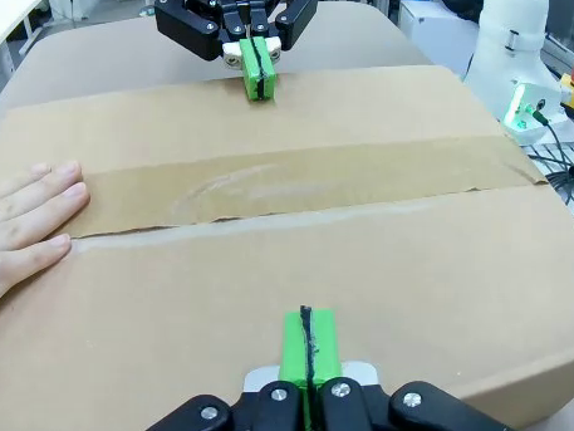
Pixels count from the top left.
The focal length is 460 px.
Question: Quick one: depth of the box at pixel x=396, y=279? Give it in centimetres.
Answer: 19.0

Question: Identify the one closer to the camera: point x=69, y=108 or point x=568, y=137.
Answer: point x=69, y=108

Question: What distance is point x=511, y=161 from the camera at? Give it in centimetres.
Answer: 24.9

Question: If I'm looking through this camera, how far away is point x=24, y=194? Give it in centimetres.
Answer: 21.3

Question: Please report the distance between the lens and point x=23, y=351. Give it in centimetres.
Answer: 15.4

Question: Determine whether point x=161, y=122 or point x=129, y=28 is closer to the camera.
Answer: point x=161, y=122

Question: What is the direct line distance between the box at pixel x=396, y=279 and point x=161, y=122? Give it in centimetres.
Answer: 17.5

